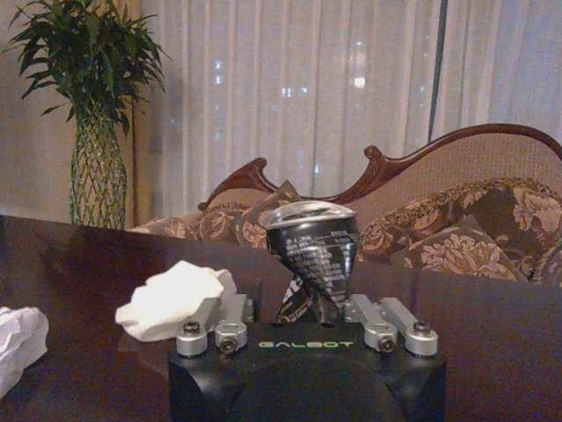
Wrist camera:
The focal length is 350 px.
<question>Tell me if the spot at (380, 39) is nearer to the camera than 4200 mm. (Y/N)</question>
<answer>Y</answer>
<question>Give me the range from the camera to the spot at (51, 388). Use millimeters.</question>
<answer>188</answer>
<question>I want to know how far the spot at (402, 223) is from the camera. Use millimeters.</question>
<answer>1372</answer>
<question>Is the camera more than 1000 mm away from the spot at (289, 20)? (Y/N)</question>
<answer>Y</answer>
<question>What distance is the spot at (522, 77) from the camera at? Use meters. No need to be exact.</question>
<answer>1.94</answer>
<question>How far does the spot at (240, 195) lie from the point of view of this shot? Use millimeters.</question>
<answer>1788</answer>
